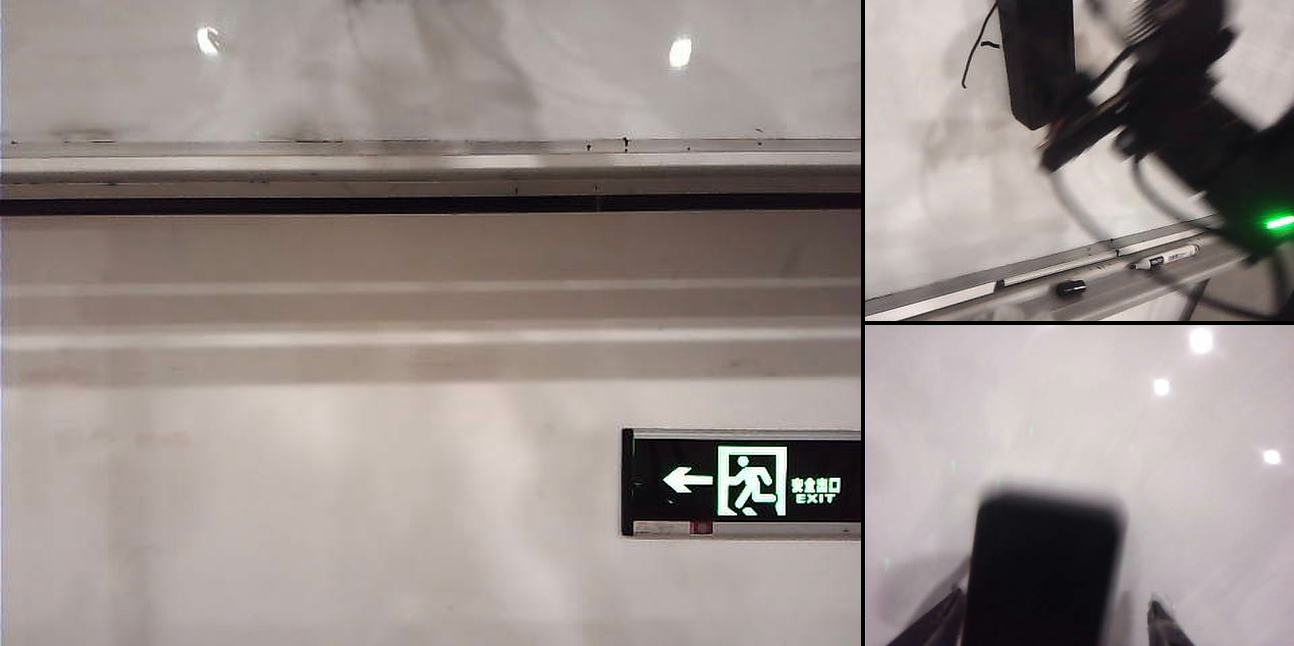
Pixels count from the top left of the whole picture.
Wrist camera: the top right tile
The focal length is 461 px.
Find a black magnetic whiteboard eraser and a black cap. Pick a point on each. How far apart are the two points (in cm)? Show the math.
Black magnetic whiteboard eraser: pixel (1037, 38), depth ≈ 33.1 cm
Black cap: pixel (1072, 287), depth ≈ 54.0 cm
Gap across the image ≈ 24.5 cm
Depth gap = 54.0 - 33.1 = 20.9 cm
Distance = √(gap across the image² + depth gap²) = √(24.5² + 20.9²) = 32.2 cm
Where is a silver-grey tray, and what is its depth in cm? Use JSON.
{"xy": [901, 312], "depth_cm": 43.8}
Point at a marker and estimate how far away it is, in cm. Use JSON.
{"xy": [1163, 259], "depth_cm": 63.6}
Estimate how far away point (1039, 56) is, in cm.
34.0
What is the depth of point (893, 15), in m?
0.30
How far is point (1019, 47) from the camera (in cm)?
33.2
